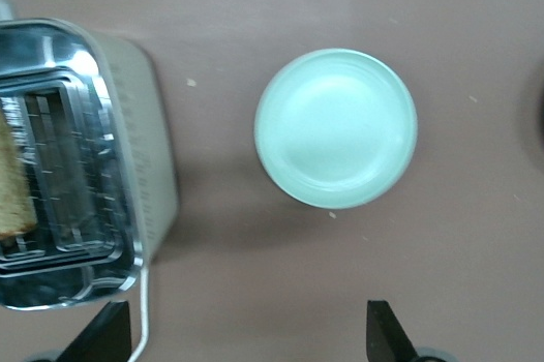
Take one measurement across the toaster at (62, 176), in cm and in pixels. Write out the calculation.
Real size ≈ 24.3 cm
Edges: (38, 19), (82, 302)
Apparent size = √((82 - 38)² + (302 - 19)²) = 286 px
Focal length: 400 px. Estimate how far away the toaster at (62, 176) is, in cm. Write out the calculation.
Depth = focal length × real size / apparent size = 400 × 24.3 / 286 = 34.0 cm
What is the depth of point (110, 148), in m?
0.333
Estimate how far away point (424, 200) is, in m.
0.546
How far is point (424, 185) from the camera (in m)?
0.542
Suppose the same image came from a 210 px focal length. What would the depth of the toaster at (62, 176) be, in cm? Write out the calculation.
Depth = focal length × real size / apparent size = 210 × 24.3 / 286 = 17.8 cm
